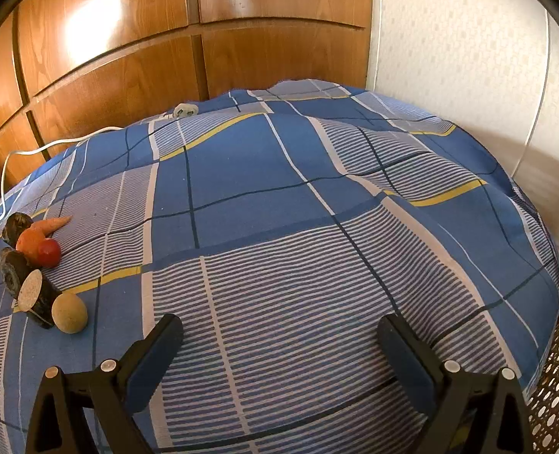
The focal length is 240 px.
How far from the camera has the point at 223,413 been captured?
74 millimetres

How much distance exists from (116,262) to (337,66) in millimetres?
567

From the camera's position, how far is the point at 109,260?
13.9 centimetres

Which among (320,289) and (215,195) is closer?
(320,289)

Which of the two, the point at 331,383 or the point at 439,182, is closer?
the point at 331,383

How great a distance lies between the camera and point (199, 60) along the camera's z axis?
0.35 m

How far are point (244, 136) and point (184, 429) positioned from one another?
0.24 m

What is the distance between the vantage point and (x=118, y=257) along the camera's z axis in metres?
0.14

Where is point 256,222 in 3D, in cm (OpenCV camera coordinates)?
(-1.6, -0.3, 16.2)

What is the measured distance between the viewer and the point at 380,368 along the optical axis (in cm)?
8.7

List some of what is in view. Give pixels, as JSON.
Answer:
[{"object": "shiny red tomato", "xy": [50, 252]}, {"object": "white cord", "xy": [54, 143]}, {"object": "tapered carrot", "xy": [53, 224]}, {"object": "tan rough ball", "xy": [69, 313]}]

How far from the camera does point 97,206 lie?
18.9 centimetres

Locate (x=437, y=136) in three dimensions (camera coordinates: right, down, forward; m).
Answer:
(0.247, -0.148, 0.293)

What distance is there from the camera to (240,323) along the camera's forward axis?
4.32 inches

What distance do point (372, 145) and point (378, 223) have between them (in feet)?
0.31

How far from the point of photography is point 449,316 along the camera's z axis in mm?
84

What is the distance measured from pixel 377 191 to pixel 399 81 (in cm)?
42.7

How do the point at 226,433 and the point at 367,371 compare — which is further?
the point at 367,371
